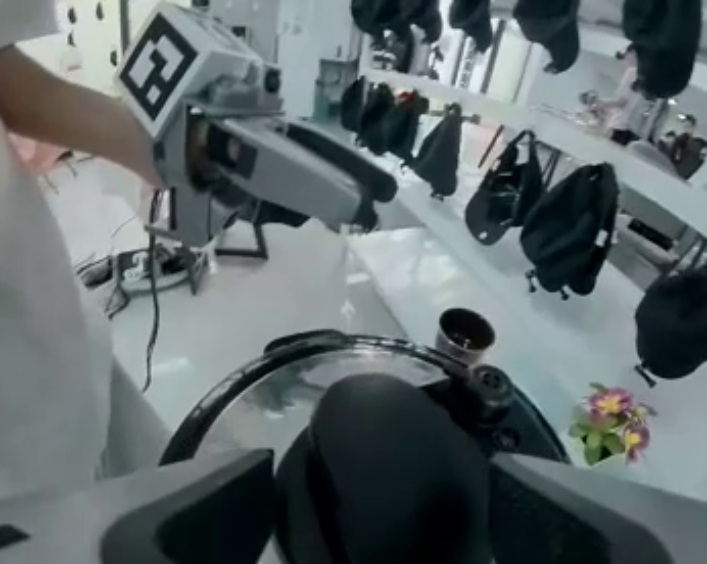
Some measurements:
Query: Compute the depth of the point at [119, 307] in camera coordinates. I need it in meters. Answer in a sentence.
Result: The estimated depth of the point at [119, 307] from the camera is 1.333 meters.
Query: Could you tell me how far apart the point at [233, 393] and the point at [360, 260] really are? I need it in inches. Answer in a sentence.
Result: Measured in 3D, the distance from the point at [233, 393] to the point at [360, 260] is 53.9 inches.
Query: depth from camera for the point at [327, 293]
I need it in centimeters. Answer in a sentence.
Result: The range from the camera to the point at [327, 293] is 159.3 centimeters.
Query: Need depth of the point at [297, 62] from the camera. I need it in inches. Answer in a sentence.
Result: In this image, the depth of the point at [297, 62] is roughly 126.8 inches.
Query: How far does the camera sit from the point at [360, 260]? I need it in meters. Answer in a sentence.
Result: In camera coordinates, the point at [360, 260] has a depth of 1.537 meters.
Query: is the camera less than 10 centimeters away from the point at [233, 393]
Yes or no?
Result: No.
